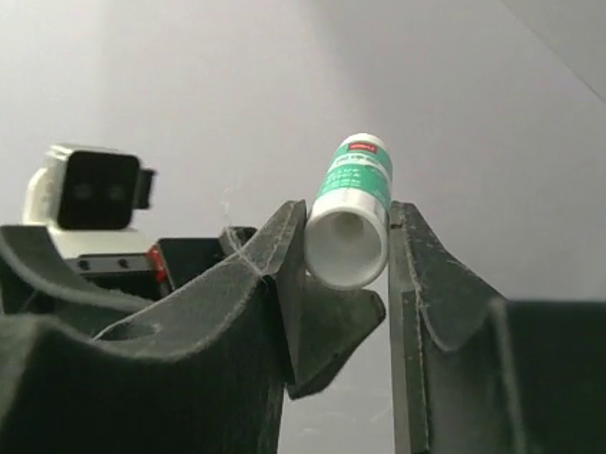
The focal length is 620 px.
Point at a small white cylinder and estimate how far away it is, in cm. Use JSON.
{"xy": [350, 208], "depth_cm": 13.7}
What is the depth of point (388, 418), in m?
0.750
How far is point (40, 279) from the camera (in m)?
0.236
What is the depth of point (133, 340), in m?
0.069
